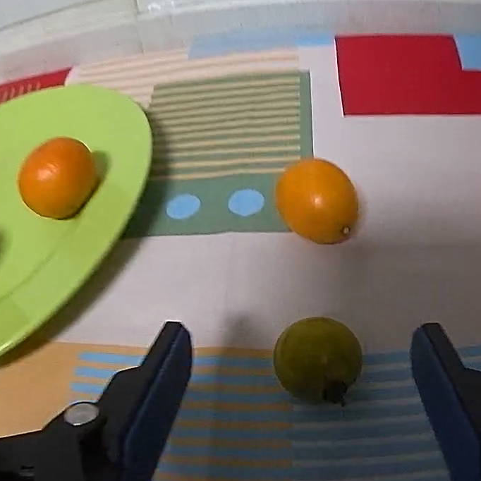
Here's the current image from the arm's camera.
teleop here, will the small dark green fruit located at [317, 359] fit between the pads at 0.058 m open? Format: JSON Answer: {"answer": true}
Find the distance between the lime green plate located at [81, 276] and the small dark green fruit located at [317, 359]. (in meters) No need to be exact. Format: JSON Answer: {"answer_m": 0.10}
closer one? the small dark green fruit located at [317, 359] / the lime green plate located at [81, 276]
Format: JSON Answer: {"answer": "small dark green fruit"}
